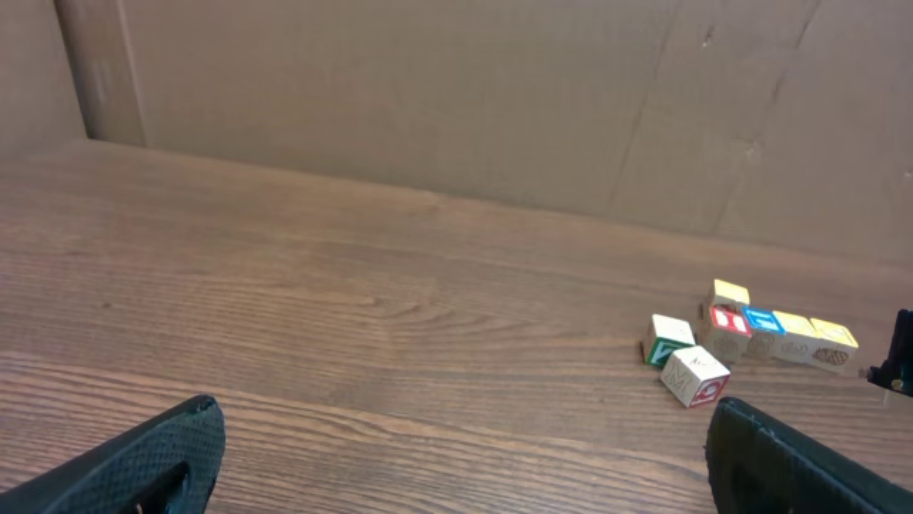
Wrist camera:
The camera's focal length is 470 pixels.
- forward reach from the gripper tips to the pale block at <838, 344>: 24.6 centimeters.
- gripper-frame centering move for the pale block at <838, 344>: 32.1 centimeters right / 16.4 centimeters down.
